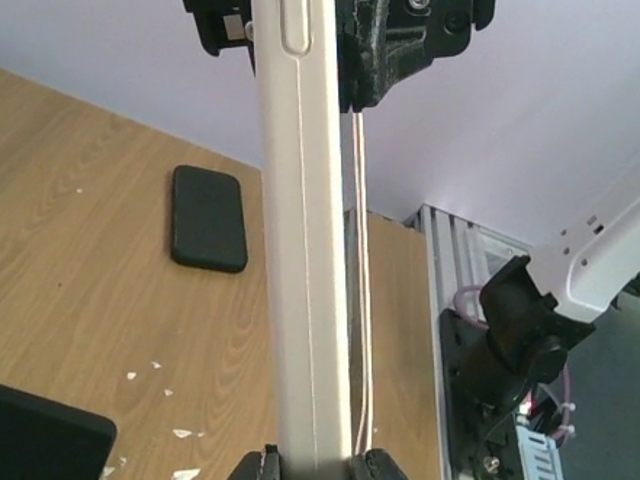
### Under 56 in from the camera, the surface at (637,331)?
Yes.

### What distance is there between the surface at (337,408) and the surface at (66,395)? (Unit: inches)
14.8 in.

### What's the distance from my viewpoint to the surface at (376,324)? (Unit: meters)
0.586 m.

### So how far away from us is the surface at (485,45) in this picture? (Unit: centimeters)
67.0 cm.

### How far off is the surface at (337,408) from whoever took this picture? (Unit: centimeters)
8.5 cm.

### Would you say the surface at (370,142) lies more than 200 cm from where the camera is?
No.

